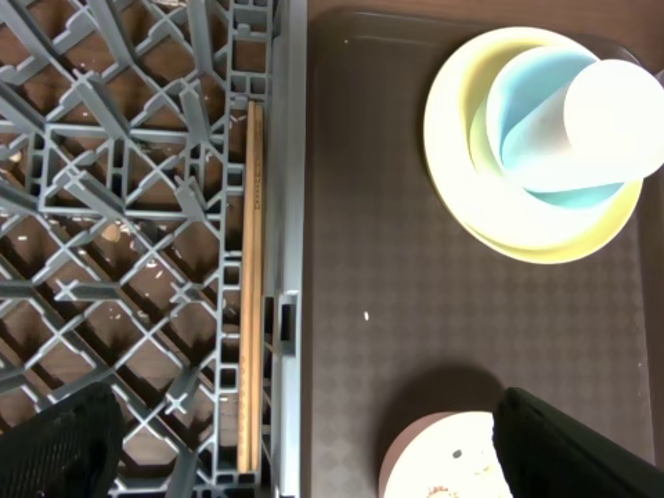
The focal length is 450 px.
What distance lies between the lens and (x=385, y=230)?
13.24 inches

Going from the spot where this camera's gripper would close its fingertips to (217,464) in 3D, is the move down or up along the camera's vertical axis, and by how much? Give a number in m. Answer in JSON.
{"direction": "down", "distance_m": 0.103}

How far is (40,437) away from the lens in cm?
6.8

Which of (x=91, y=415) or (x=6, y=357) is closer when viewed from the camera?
(x=91, y=415)

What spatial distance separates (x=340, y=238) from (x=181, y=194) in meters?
0.12

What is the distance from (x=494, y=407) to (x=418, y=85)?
25.2 centimetres

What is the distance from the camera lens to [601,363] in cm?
36.0

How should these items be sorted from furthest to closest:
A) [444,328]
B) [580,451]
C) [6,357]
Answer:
[444,328]
[6,357]
[580,451]

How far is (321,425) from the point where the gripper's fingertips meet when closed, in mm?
233

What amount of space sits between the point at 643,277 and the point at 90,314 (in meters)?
0.42

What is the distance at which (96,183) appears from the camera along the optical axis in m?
0.27

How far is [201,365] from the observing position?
0.939ft

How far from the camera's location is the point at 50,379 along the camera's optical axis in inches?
10.99

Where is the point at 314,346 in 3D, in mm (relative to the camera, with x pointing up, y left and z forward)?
(-68, 13, 316)

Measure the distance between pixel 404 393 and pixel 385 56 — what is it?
0.26m

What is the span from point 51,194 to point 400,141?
0.25m

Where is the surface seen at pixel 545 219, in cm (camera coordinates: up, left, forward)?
(2.3, -16.5, 35.7)

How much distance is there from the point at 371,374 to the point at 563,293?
0.547 feet

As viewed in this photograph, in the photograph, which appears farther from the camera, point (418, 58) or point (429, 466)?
point (418, 58)

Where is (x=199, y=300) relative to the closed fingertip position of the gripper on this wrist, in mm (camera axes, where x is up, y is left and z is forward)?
(0, 81, 195)

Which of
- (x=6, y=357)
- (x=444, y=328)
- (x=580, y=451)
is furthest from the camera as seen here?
(x=444, y=328)

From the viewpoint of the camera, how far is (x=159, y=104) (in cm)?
30.0

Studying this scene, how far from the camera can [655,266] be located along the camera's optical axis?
37.4cm

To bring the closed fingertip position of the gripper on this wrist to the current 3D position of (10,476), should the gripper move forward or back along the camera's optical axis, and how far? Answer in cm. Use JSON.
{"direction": "back", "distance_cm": 3.4}

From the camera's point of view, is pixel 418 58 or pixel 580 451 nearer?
pixel 580 451

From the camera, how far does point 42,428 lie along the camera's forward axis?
0.07 metres

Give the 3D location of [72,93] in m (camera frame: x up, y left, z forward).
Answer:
(0.101, 0.168, 0.280)
